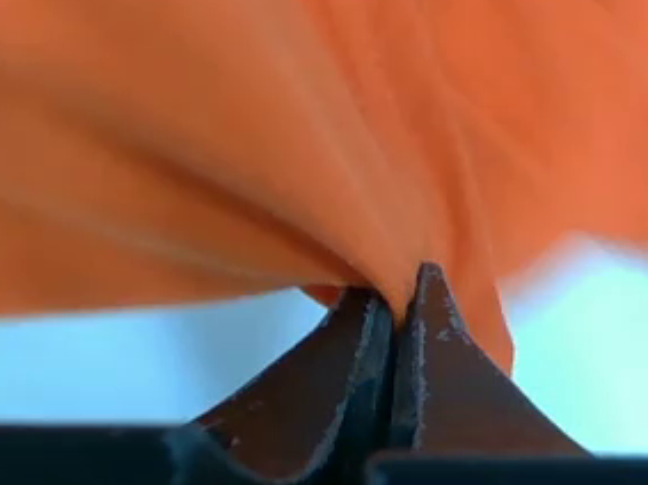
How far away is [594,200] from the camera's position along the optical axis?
0.292 m

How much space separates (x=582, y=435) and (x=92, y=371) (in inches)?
6.48

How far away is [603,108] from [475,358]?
21.2 centimetres

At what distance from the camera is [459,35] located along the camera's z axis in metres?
0.274

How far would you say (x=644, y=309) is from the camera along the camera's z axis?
12.33 inches

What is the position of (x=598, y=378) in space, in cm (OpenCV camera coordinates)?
(9.6, 4.8, 30.9)

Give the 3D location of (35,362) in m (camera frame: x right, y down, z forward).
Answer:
(-0.074, 0.030, 0.245)

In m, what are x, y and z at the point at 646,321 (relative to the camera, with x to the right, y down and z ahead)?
(0.116, 0.029, 0.314)

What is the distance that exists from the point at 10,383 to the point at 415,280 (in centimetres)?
14.7

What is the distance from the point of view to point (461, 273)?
260mm

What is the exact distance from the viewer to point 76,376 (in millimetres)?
250

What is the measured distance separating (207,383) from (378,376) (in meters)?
0.171

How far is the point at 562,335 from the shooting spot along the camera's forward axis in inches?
11.88

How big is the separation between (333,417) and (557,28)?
0.227m

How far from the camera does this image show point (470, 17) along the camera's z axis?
27.4 centimetres

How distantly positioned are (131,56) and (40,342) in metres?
0.095

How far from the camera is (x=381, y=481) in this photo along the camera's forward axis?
0.035 metres

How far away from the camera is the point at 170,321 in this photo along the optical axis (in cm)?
25.8
